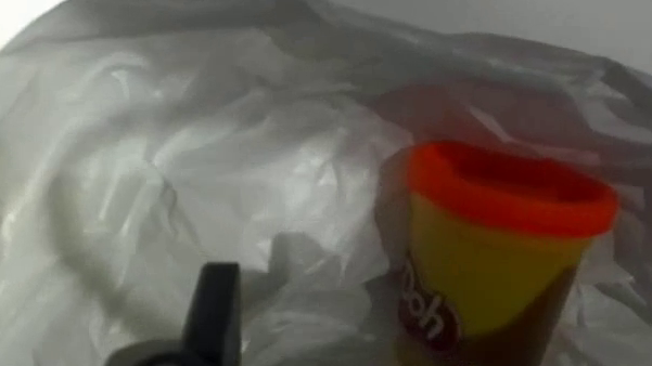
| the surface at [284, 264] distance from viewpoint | 20.5 centimetres |
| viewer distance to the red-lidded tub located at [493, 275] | 18.6 centimetres |
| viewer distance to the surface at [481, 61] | 19.0 centimetres |
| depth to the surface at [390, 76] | 19.1 centimetres |
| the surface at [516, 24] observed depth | 21.3 centimetres |
